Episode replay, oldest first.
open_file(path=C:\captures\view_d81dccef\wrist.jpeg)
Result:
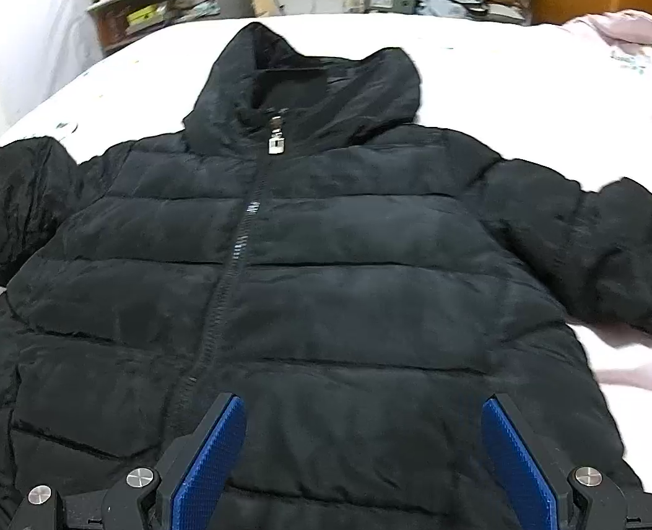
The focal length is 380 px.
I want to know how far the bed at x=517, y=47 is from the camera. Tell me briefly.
Looks like 0.723 meters.

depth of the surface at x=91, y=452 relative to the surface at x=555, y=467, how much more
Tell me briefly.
By about 0.091 meters.

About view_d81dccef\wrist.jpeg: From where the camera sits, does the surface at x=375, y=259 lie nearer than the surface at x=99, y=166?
yep

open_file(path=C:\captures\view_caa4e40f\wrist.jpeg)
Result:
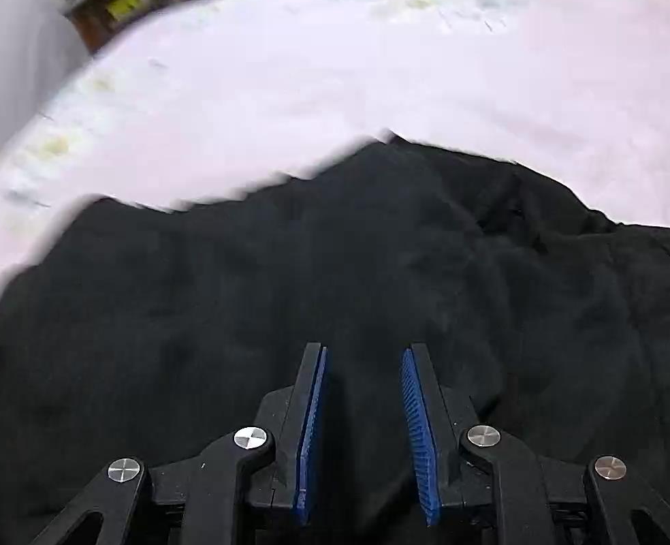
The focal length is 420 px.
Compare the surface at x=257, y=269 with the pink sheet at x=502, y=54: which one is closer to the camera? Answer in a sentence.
The surface at x=257, y=269 is closer.

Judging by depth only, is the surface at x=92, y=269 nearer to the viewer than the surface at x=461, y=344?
nope

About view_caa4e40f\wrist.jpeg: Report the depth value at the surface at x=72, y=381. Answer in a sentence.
The camera is 0.171 meters from the surface at x=72, y=381.

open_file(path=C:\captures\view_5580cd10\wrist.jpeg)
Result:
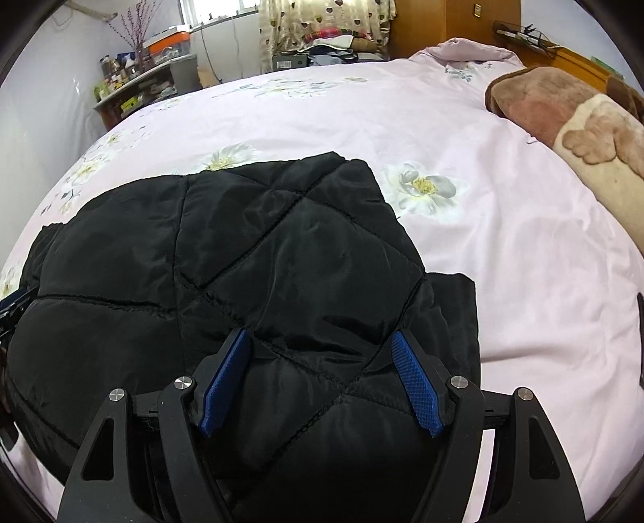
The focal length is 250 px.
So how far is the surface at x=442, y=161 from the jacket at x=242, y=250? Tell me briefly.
Just about 0.277 meters.

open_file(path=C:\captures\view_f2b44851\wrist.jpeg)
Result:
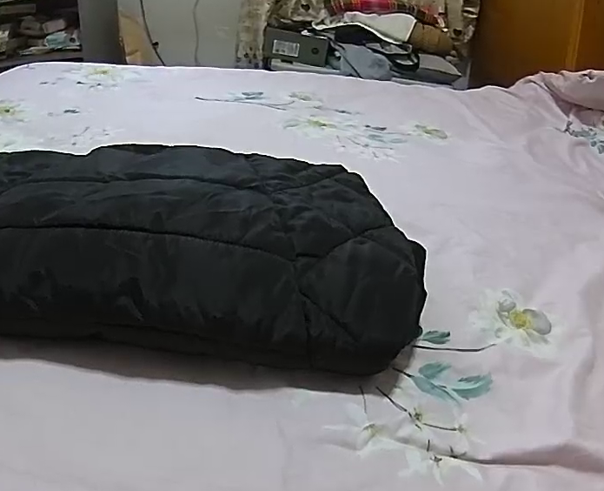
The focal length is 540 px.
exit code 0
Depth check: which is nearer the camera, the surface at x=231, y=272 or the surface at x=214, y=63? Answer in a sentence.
The surface at x=231, y=272 is closest.

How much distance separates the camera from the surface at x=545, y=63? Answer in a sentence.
I'd estimate 1.519 meters.

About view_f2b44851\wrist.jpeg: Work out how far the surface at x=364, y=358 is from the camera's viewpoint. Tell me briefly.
About 0.407 meters from the camera.

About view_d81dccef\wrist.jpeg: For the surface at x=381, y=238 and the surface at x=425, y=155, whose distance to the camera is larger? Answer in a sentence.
I think the surface at x=425, y=155.

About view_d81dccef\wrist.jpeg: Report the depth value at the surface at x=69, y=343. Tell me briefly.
Close to 0.215 meters.

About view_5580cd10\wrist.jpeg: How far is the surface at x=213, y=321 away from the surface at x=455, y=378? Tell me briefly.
Estimated: 0.115 meters.

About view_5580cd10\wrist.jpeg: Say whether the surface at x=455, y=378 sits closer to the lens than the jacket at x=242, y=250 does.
yep

